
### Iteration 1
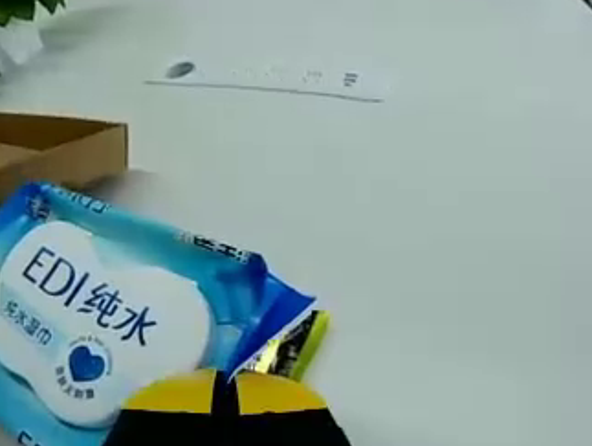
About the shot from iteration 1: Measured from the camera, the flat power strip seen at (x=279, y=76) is forty-one centimetres away.

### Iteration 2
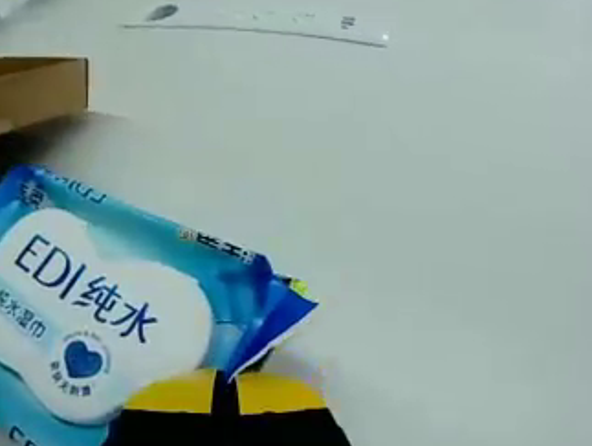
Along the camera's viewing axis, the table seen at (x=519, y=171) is twenty-one centimetres out.

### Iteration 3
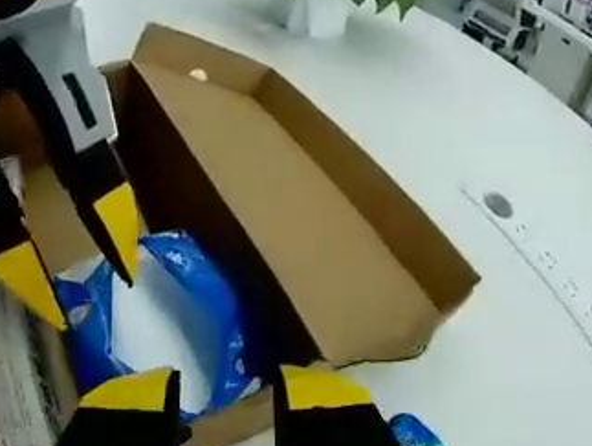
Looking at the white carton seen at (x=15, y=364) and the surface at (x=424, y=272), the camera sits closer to the white carton seen at (x=15, y=364).
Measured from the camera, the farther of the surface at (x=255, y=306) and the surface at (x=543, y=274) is the surface at (x=543, y=274).
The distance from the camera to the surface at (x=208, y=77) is thirty-six centimetres.
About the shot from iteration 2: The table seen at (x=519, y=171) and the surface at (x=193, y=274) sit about twenty centimetres from each other.
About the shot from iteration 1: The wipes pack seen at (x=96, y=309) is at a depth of thirteen centimetres.
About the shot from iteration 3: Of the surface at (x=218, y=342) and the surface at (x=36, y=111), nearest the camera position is the surface at (x=36, y=111).
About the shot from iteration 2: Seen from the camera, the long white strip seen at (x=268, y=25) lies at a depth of thirty-three centimetres.
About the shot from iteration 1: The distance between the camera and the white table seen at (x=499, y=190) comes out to twenty-eight centimetres.
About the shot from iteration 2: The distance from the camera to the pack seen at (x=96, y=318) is thirteen centimetres.
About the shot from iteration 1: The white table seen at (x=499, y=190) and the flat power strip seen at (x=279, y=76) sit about twenty-six centimetres from each other.
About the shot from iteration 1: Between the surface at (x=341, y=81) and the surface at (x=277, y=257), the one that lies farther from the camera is the surface at (x=341, y=81).
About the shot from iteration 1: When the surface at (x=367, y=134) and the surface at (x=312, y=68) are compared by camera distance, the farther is the surface at (x=312, y=68).
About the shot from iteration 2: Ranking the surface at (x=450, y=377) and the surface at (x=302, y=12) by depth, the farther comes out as the surface at (x=302, y=12).
